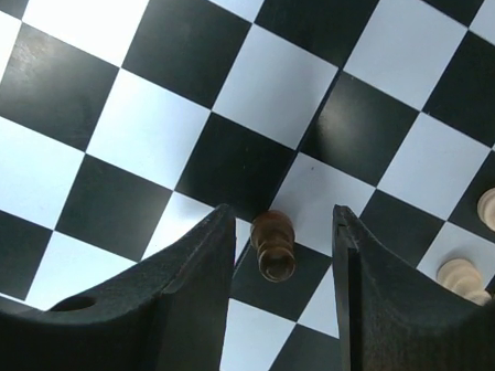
| finger-to-chessboard seen at (132, 59) gap | 69 mm. |
